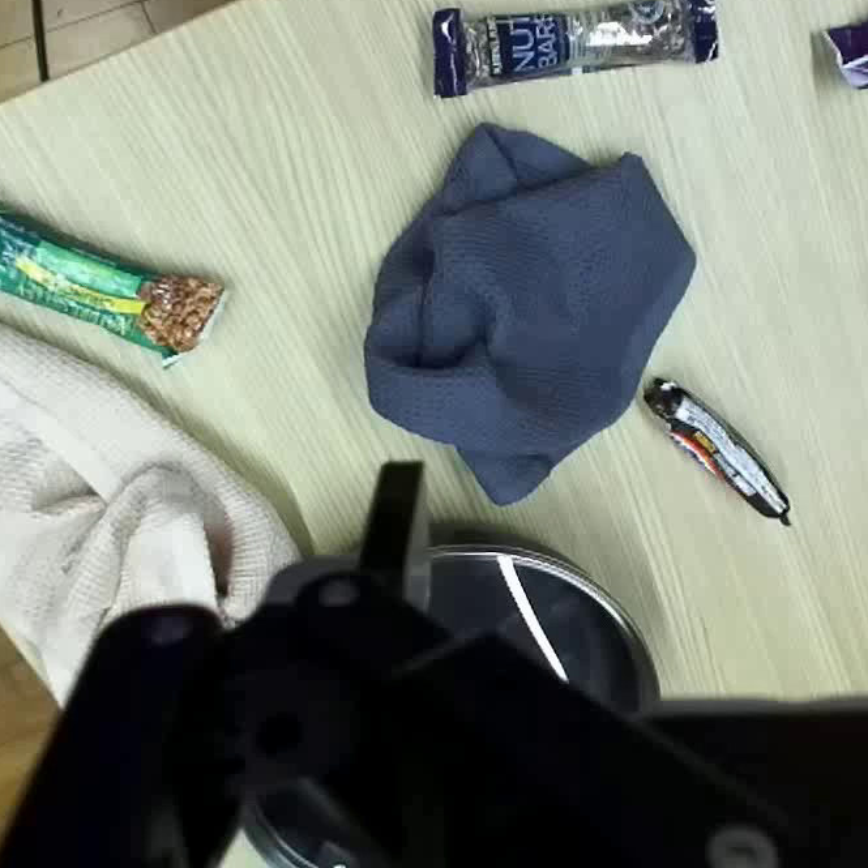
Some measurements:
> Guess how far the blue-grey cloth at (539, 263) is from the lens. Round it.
55 centimeters
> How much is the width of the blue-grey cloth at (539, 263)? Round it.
18 centimeters
